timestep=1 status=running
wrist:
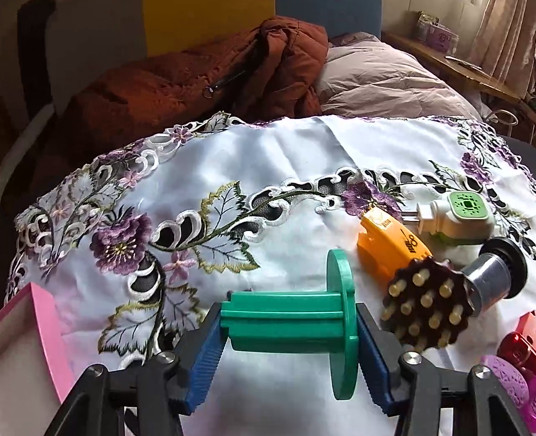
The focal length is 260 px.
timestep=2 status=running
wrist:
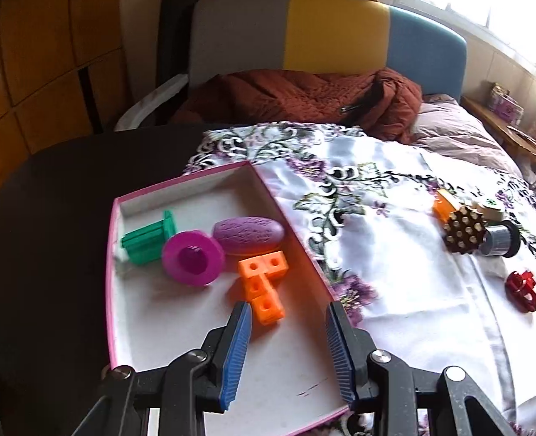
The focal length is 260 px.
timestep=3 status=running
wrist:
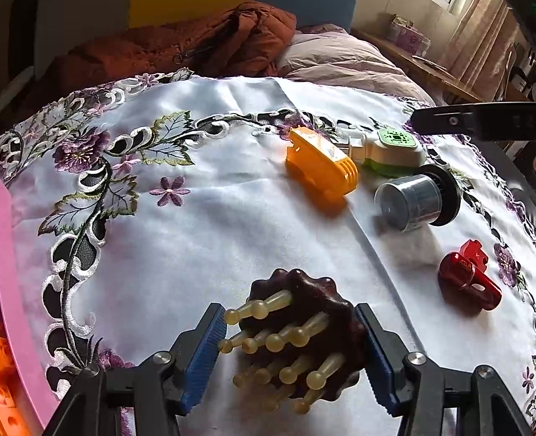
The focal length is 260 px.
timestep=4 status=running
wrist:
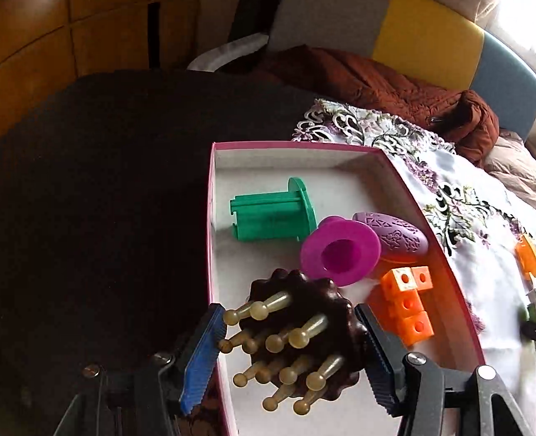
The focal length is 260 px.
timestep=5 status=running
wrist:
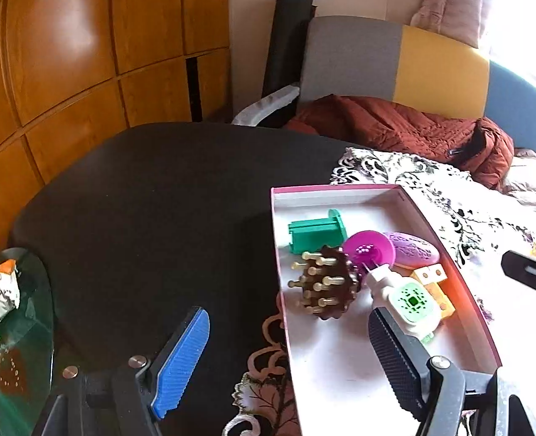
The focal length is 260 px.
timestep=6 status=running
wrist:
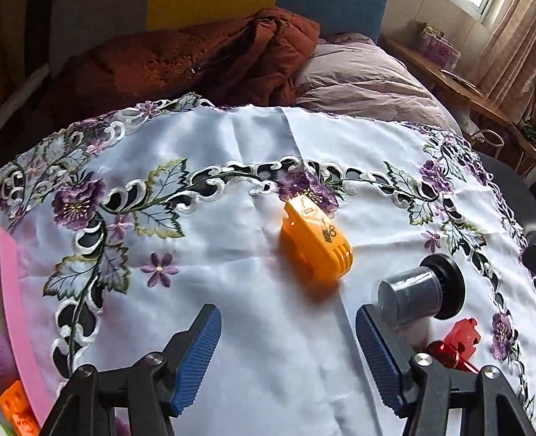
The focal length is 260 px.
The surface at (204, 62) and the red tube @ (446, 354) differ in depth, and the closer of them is the red tube @ (446, 354).
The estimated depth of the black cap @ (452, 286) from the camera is 155 millimeters.
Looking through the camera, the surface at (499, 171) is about 396 millimeters away.
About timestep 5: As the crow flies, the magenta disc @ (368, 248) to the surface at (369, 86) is 864 millimeters.
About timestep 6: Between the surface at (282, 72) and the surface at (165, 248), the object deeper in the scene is the surface at (282, 72).
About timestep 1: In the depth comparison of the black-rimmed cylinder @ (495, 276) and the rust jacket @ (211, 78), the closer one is the black-rimmed cylinder.
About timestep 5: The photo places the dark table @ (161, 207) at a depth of 363 millimeters.
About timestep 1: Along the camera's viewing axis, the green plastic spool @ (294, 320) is 99 millimeters out.
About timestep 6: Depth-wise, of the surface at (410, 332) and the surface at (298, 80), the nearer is the surface at (410, 332).
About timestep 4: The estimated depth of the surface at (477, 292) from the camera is 196 millimeters.
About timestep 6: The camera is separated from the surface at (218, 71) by 457 millimeters.
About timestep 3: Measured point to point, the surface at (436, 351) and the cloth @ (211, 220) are 183 millimeters apart.
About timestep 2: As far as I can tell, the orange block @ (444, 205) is 311 millimeters from the camera.
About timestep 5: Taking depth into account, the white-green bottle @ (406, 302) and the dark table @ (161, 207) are 341 millimeters apart.
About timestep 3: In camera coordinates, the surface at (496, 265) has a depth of 198 millimeters.
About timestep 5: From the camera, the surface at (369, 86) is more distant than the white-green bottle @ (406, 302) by 664 millimeters.
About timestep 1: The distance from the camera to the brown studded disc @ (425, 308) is 122 millimeters.
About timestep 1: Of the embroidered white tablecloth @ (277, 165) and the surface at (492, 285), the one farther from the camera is the embroidered white tablecloth @ (277, 165).
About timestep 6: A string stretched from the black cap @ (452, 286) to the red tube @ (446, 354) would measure 57 millimeters.
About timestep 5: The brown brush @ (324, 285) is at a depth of 193 millimeters.
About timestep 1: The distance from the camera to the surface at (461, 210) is 174 millimeters.
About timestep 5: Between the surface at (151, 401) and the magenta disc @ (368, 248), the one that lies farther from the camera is the magenta disc @ (368, 248).
